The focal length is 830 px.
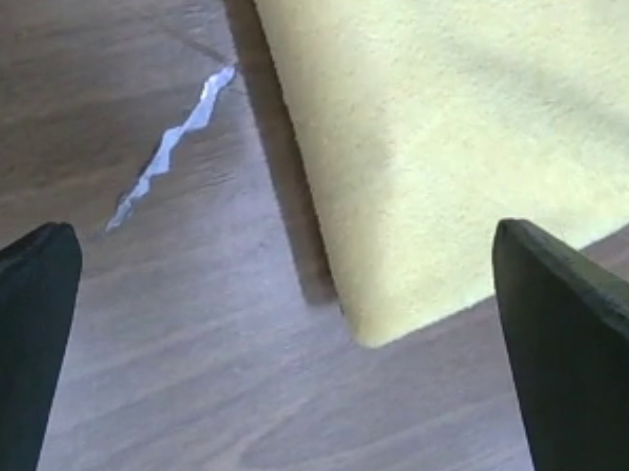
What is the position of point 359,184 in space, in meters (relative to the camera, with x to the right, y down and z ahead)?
(0.010, -0.012, 0.194)

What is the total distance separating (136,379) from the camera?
20.4 cm

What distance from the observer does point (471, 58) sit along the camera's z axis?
201 millimetres

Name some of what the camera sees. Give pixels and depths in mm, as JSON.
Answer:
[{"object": "thin white scrap", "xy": [167, 148], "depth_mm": 193}]

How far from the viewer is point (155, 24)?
184mm

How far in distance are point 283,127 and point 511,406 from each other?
117mm

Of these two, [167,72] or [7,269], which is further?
[167,72]

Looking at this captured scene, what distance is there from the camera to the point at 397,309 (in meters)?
0.20

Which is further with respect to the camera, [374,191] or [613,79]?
[613,79]

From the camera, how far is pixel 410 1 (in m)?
0.19

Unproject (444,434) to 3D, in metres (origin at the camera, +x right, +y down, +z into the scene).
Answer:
(0.038, 0.057, 0.250)

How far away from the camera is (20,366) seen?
0.393 feet

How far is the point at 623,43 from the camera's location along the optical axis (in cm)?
22.2

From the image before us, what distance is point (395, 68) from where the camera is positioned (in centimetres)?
19.1

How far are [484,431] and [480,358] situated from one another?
24 mm

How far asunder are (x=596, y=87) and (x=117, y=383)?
146 mm

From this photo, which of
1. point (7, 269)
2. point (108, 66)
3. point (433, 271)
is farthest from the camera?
point (433, 271)

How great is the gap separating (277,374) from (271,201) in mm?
47
